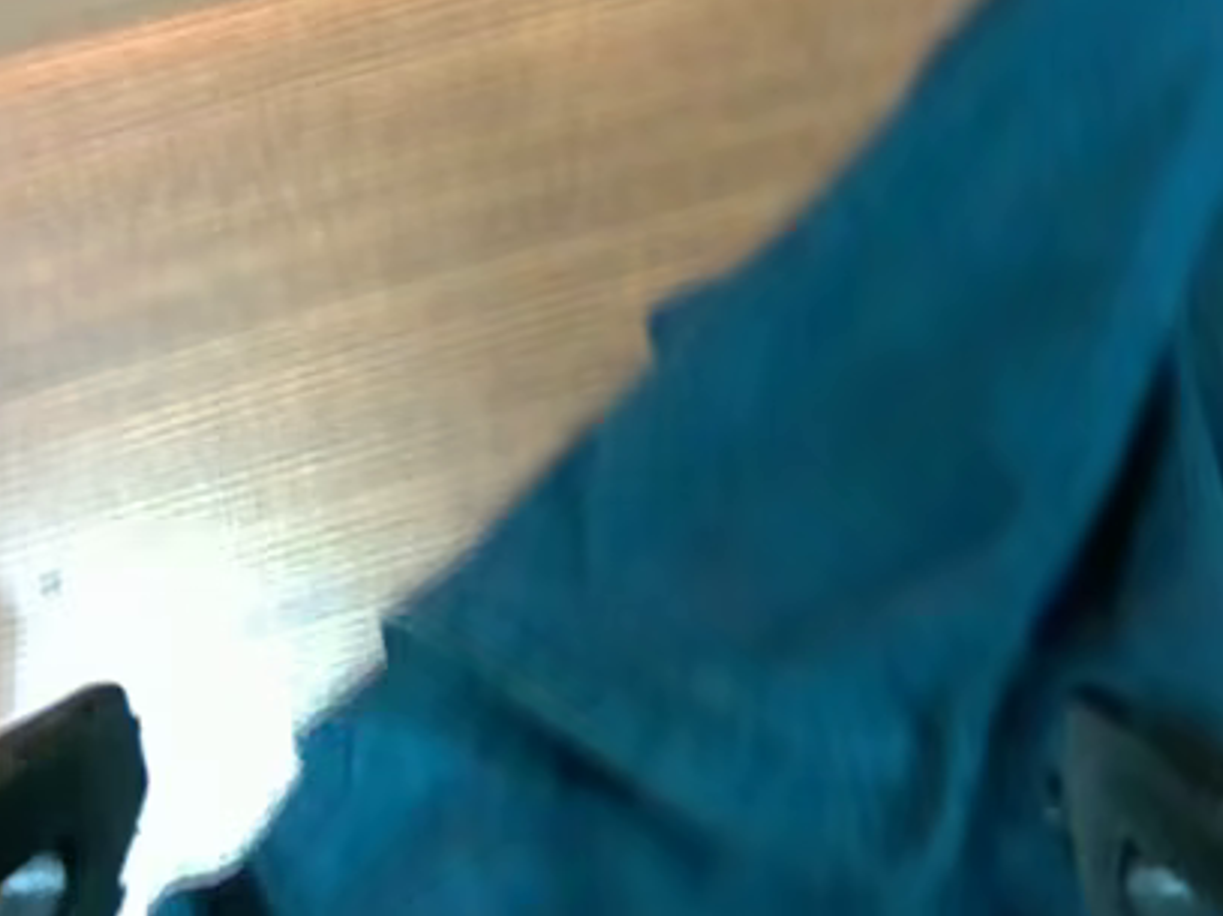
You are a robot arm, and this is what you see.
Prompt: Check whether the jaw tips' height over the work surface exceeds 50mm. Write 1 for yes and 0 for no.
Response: 1

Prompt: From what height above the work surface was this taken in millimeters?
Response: It's 213mm up.

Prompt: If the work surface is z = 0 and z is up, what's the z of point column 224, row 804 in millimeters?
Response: Its height is 0mm.

